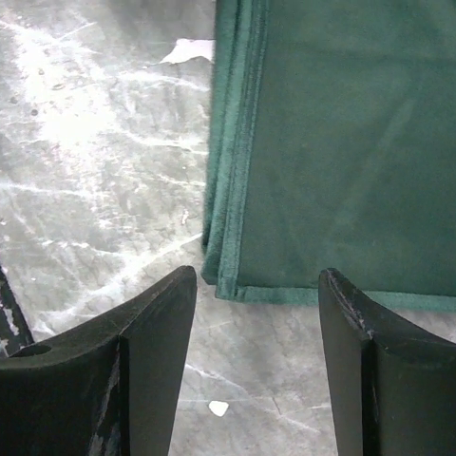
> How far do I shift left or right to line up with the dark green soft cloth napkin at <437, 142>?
8.6 cm to the right
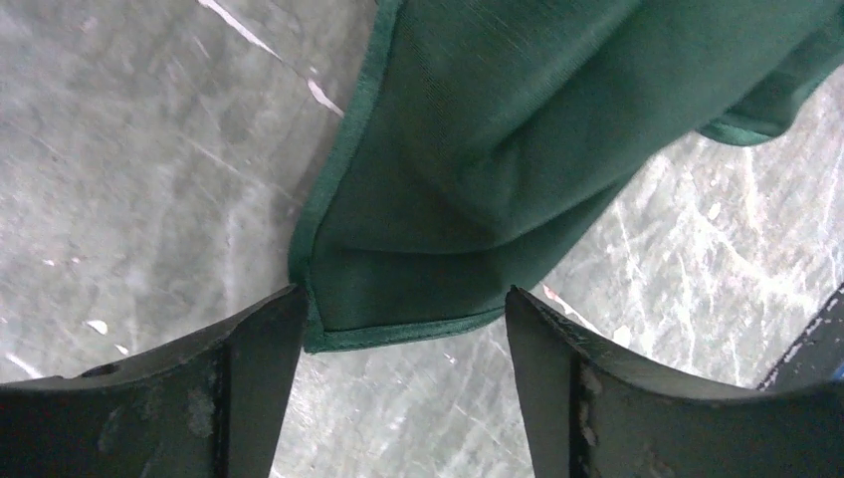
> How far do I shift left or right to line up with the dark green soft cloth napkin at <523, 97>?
3.6 cm to the right
